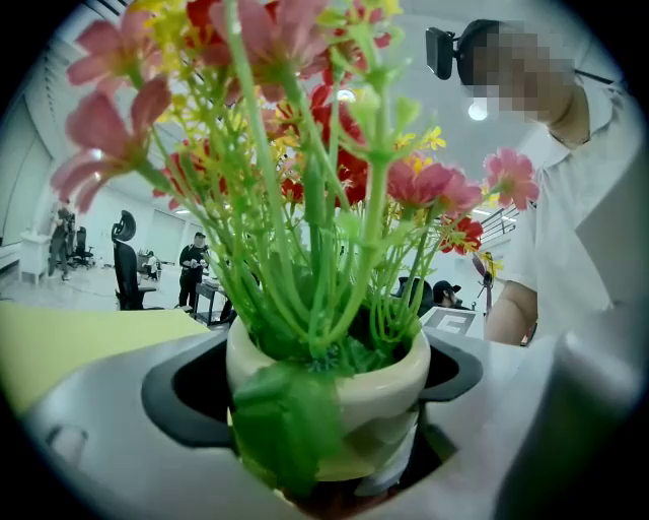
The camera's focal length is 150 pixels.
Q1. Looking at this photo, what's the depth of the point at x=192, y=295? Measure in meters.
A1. Approx. 2.33 m

